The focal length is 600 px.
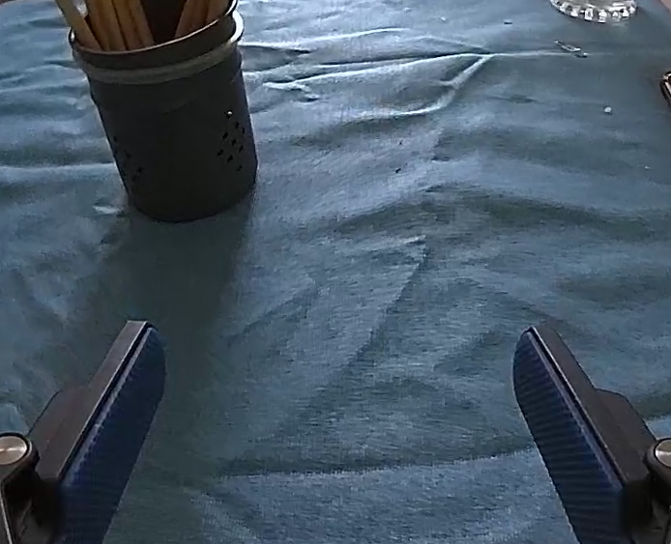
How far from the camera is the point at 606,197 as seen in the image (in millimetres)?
284

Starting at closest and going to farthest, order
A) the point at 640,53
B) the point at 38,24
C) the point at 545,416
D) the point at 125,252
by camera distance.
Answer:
the point at 545,416
the point at 125,252
the point at 640,53
the point at 38,24

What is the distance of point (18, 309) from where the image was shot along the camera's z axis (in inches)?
10.37

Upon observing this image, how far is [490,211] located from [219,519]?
0.188 metres

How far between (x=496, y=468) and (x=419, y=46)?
0.996ft

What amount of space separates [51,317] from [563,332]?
230 millimetres

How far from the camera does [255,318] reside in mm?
255

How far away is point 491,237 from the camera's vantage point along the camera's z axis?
10.81 inches

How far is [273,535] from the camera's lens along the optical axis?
0.625 feet

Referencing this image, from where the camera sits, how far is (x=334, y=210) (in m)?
0.296

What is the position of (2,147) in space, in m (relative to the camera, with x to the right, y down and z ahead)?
(-0.230, -0.078, 0.357)

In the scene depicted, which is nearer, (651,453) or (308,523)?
(651,453)

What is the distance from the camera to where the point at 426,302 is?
253 mm

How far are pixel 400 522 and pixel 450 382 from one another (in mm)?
60

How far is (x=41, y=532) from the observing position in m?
0.069

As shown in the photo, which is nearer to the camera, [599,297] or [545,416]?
[545,416]

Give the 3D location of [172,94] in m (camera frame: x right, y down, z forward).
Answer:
(-0.071, -0.075, 0.242)
